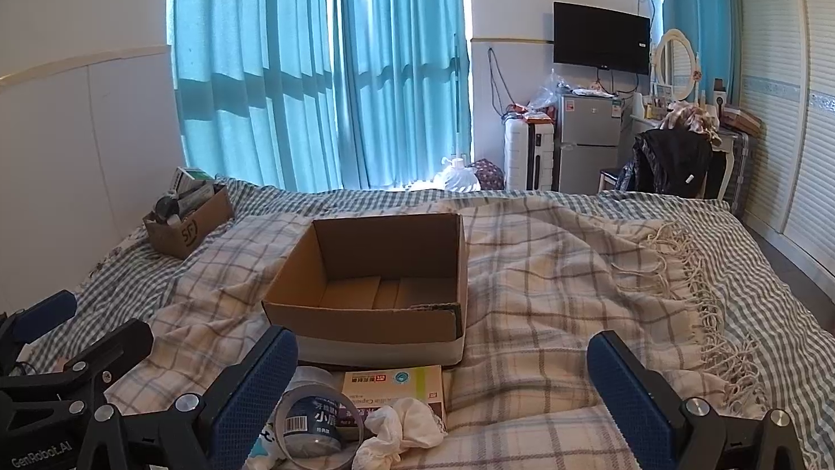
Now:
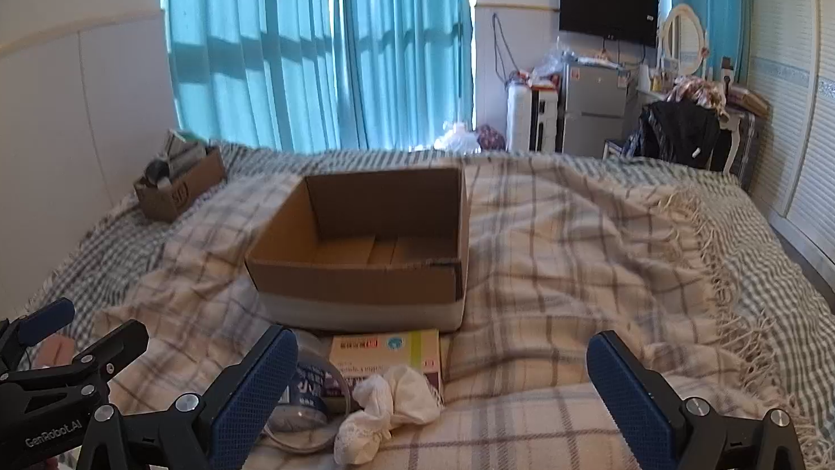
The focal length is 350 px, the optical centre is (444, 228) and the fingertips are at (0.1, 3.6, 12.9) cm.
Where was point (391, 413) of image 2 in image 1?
[401, 438]
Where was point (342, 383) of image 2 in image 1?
[355, 413]
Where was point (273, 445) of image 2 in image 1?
[293, 469]
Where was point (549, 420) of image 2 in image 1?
[539, 443]
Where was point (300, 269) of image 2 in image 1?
[314, 312]
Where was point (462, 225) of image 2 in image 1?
[460, 268]
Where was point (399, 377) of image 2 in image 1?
[407, 408]
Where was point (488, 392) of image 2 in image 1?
[486, 420]
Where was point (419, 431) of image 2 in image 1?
[425, 454]
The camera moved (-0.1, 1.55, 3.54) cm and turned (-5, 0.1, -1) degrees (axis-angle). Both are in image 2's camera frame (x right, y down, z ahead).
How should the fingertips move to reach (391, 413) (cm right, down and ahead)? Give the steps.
In image 1: (401, 438)
Lens distortion: too large to triangulate
Estimated depth: about 21.0 cm
Right of the camera: about -3.5 cm
Down from the camera: about 12.4 cm
Offset = (right, down, depth) - fingertips = (-3.5, 12.4, 21.0) - (0.1, 3.6, 12.9) = (-3.6, 8.8, 8.1) cm
Is that point where the fingertips would close? no
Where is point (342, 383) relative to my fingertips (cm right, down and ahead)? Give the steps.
In image 1: (355, 413)
Lens distortion: too large to triangulate
Estimated depth: about 25.1 cm
Right of the camera: about -8.1 cm
Down from the camera: about 12.3 cm
Offset = (right, down, depth) - fingertips = (-8.1, 12.3, 25.1) - (0.1, 3.6, 12.9) = (-8.2, 8.7, 12.2) cm
Is that point where the fingertips would close? no
